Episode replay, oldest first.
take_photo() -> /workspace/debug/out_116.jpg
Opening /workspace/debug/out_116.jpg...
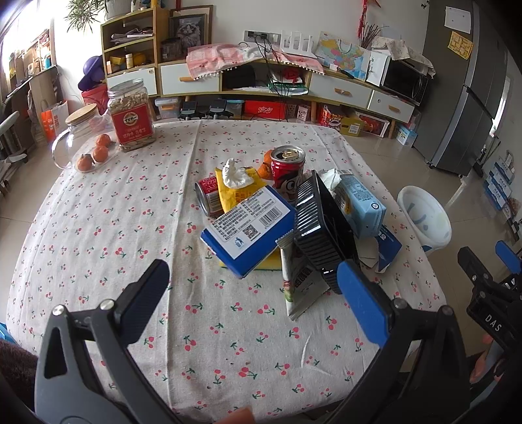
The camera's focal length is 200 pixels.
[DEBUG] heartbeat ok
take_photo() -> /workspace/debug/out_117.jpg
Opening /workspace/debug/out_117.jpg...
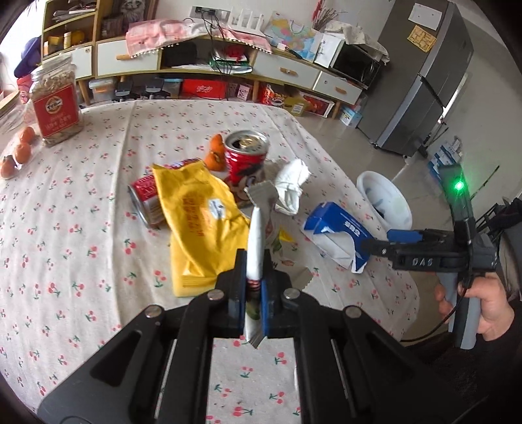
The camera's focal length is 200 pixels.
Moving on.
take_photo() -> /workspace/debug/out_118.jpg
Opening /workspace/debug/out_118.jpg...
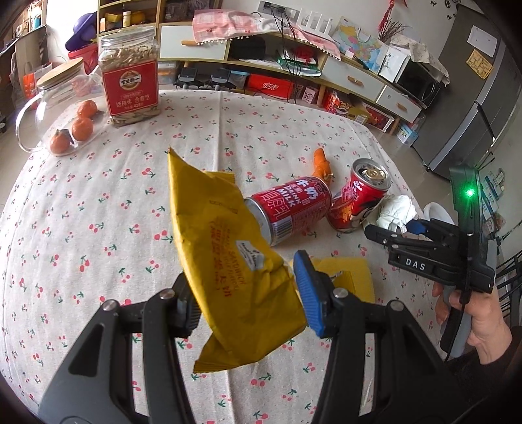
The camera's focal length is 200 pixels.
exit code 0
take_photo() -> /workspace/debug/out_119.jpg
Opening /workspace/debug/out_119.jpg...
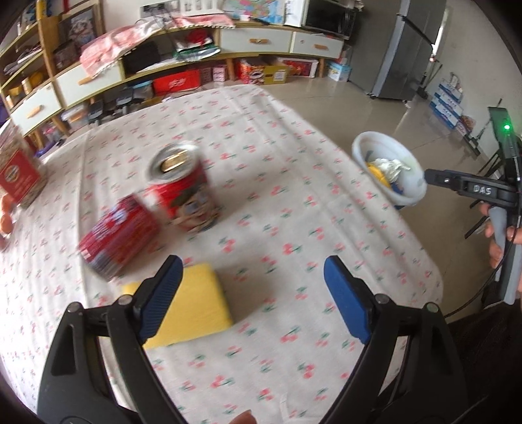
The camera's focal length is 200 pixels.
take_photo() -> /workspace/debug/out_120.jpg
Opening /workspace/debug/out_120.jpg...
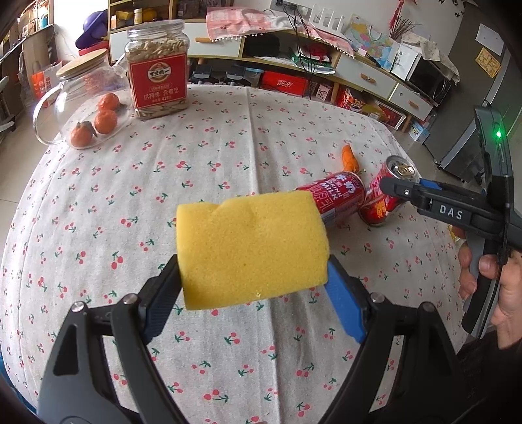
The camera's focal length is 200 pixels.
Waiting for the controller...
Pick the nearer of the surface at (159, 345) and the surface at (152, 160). the surface at (159, 345)
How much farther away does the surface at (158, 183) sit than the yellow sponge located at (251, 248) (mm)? 97 mm
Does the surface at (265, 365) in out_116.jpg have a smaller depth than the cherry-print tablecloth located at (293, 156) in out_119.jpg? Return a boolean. true
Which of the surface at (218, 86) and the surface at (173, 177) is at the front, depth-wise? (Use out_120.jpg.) the surface at (173, 177)
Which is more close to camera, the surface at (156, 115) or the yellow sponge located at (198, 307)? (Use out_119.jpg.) the yellow sponge located at (198, 307)
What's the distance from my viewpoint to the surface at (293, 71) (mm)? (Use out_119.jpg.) 1186 mm
